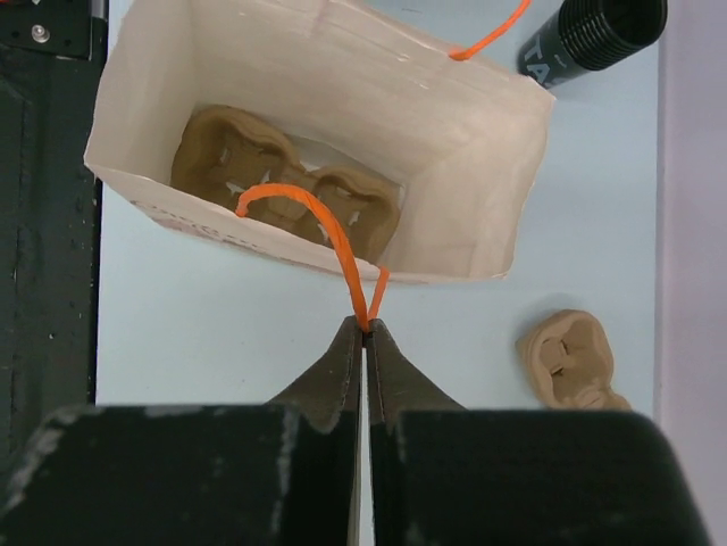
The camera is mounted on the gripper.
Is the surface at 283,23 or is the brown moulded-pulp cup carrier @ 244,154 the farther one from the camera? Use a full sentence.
Comparing the brown moulded-pulp cup carrier @ 244,154 and the surface at 283,23, the more distant object is the brown moulded-pulp cup carrier @ 244,154.
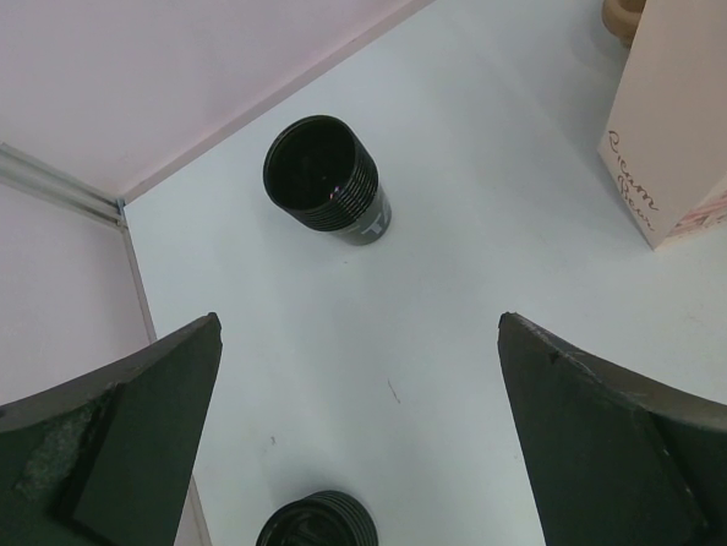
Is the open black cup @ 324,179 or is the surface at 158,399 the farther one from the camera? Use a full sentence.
Comparing the surface at 158,399 and the open black cup @ 324,179, the more distant object is the open black cup @ 324,179.
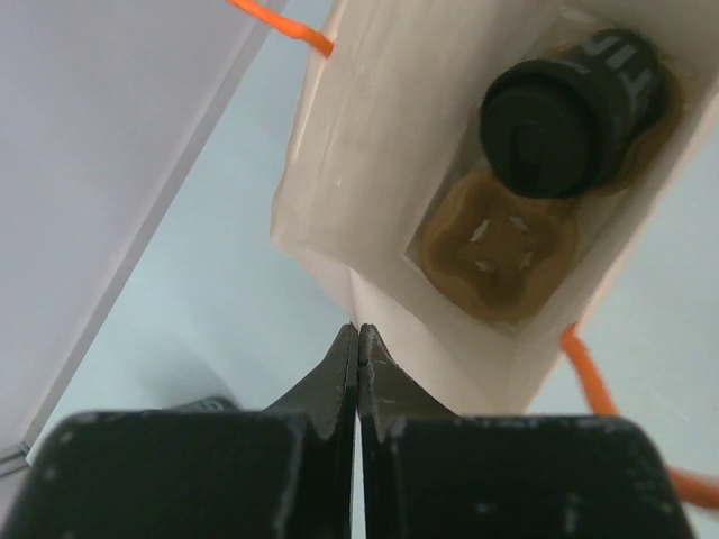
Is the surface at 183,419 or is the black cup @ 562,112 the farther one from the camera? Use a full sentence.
Comparing the black cup @ 562,112 and the surface at 183,419, the more distant object is the black cup @ 562,112.
